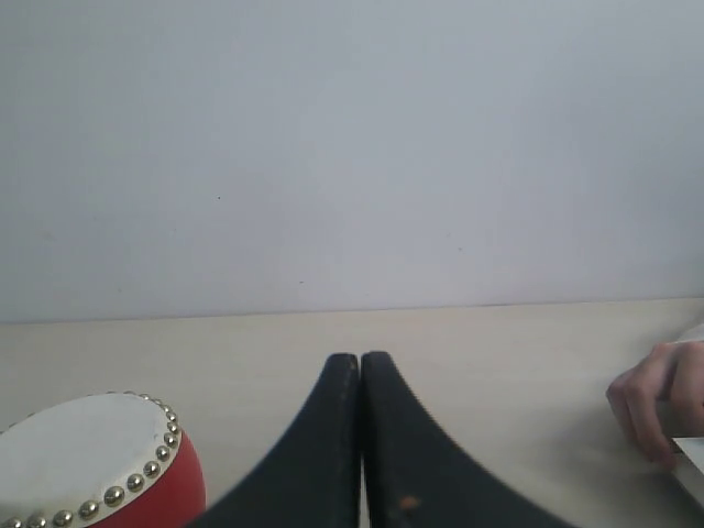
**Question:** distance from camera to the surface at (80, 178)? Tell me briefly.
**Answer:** It's about 63.6 centimetres away.

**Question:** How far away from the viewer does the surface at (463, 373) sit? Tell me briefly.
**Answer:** About 55.9 centimetres.

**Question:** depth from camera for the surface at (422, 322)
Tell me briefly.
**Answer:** About 66.8 centimetres.

